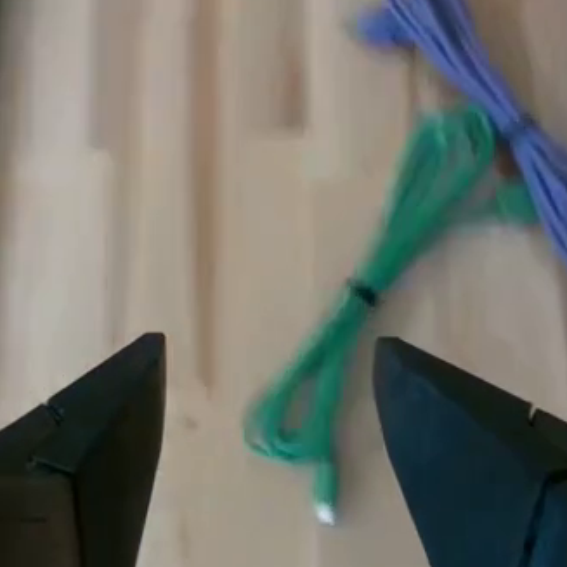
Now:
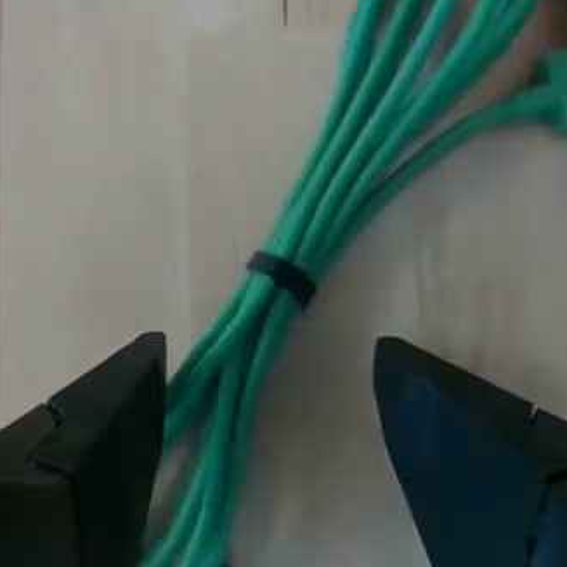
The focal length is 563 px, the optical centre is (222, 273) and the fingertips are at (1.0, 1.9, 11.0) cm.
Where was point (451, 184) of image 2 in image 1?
[451, 251]
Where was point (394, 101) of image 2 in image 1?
[419, 208]
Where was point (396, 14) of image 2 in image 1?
[418, 172]
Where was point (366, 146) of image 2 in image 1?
[403, 233]
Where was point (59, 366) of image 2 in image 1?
[249, 347]
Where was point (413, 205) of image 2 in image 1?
[430, 260]
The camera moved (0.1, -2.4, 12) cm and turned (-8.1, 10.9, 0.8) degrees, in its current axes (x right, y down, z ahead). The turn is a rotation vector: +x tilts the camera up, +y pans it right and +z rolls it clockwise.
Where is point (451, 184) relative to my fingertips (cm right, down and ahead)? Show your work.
Match in image 1: (451, 251)
Lens distortion: small
With the camera's turn undone = (451, 251) rotated by (8.1, -10.9, -0.8) degrees = (335, 171)
Parallax in x = 335 - 451 = -116 px
Pixels from centre = 335 - 222 = 113 px
Depth = (focal length · move right - pixels from centre · move ahead) / parallax = (563 · 0.1 - 113 · 12) / (-116) = (56.3 - 1356) / (-116) = -1299.7 / (-116) = 11.2 cm
Right of the camera = (x - centre x) · depth / focal length = (451 - 222) · 11.2 / 563 = 4.6 cm
Down from the camera = (y - centre y) · depth / focal length = (184 - 273) · 11.2 / 563 = -1.8 cm
From the fingertips = (right, down, depth) - fingertips = (4.6, -1.8, 11.2) - (1.0, 1.9, 11.0) = (3.6, -3.7, 0.2) cm
Is that point where the fingertips would close? no
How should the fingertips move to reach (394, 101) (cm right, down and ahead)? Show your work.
Match in image 1: (419, 208)
Lens distortion: small
With the camera's turn undone = (419, 208) rotated by (8.1, -10.9, -0.8) degrees = (307, 128)
Parallax in x = 307 - 394 = -87 px
Pixels from centre = 307 - 222 = 85 px
Depth = (focal length · move right - pixels from centre · move ahead) / parallax = (563 · 0.1 - 85 · 12) / (-87) = (56.3 - 1020) / (-87) = -963.7 / (-87) = 11.1 cm
Right of the camera = (x - centre x) · depth / focal length = (394 - 222) · 11.1 / 563 = 3.4 cm
Down from the camera = (y - centre y) · depth / focal length = (101 - 273) · 11.1 / 563 = -3.4 cm
From the fingertips = (right, down, depth) - fingertips = (3.4, -3.4, 11.1) - (1.0, 1.9, 11.0) = (2.4, -5.3, 0.1) cm
Is that point where the fingertips would close? no
